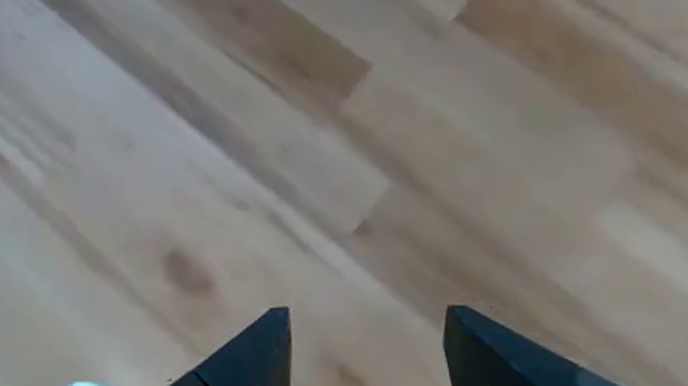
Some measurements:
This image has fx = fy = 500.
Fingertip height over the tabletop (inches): 6
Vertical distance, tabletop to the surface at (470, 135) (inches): 0
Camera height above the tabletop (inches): 10
